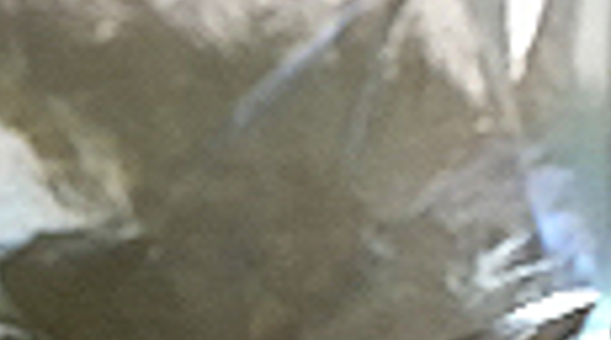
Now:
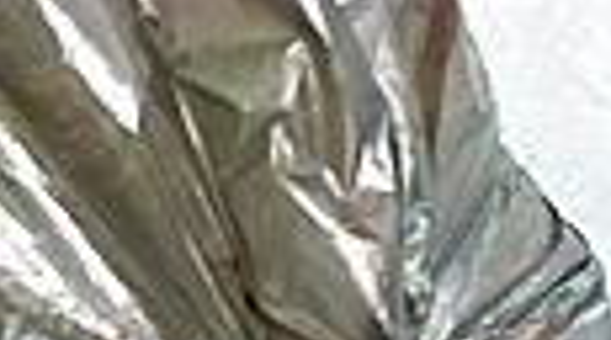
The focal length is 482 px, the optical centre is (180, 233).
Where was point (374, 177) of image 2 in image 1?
out of view
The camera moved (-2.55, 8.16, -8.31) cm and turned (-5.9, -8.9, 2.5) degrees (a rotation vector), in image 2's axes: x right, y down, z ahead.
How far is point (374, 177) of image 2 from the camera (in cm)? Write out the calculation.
Match in image 1: out of view, so can't triangulate
Depth ≈ 11.7 cm
